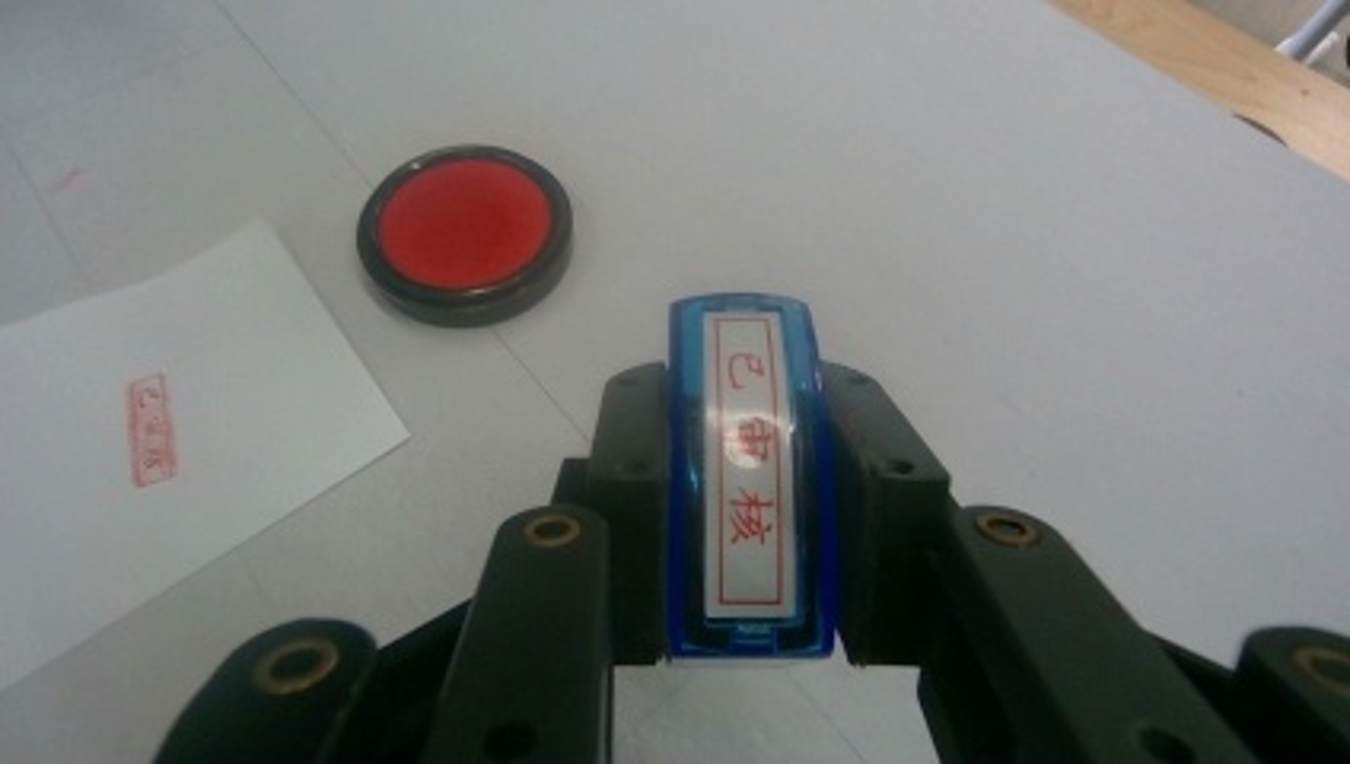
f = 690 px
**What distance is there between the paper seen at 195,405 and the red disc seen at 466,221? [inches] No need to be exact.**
4 inches

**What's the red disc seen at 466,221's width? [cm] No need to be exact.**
5 centimeters

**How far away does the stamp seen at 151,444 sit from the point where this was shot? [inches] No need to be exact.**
8 inches

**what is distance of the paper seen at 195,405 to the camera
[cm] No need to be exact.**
20 centimeters

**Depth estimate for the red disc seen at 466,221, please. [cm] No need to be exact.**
23 centimeters

